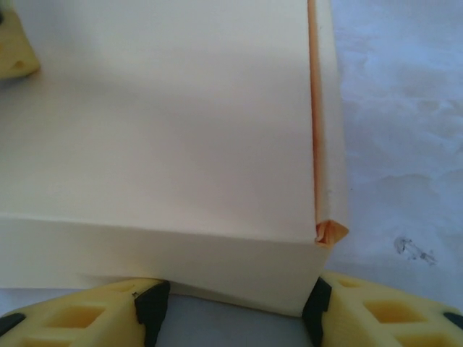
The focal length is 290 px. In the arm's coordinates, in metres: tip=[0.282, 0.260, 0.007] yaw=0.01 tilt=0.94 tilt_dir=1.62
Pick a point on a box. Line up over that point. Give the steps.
Box: pixel (166, 130)
Where the gripper would land: (233, 284)
Offset right in the picture ≈ -0.017 m
Offset up in the picture ≈ 0.036 m
Picture right, in the arm's axes = (cos(yaw), sin(yaw)) = (cos(0.01), sin(0.01)) = (1.000, 0.010)
Picture up, in the arm's axes = (-sin(yaw), cos(yaw)) = (-0.010, 1.000)
Move = offset right × picture right + offset up × picture up = -0.017 × (1.000, 0.010) + 0.036 × (-0.010, 1.000) = (-0.017, 0.036) m
Target = tip + move = (0.282, 0.260) + (-0.017, 0.036) = (0.265, 0.296) m
Distance to move = √((-0.017)² + 0.036²) = 0.040 m
Lined up to begin with (within 0.02 m)? 0.040 ≥ 0.02, so no
